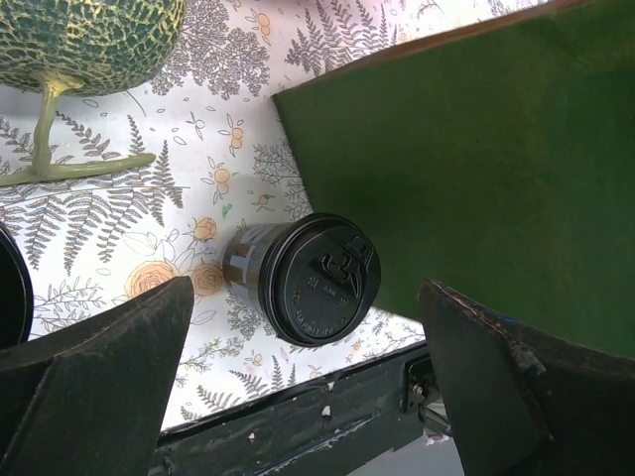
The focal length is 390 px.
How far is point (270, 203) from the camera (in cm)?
33.7
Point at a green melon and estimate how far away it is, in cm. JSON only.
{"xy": [63, 47], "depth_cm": 15.2}
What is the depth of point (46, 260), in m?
0.238
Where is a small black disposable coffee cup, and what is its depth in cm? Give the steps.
Location: (310, 272)
Edges: (264, 314), (351, 223)
Apparent span = sqrt((351 - 264)^2 + (314 - 223)^2) = 126 px
Physical span: about 8.0 cm
Depth = focal length * physical span / apparent span = 390 * 8.0 / 126 = 24.8 cm
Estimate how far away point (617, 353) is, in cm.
18.8
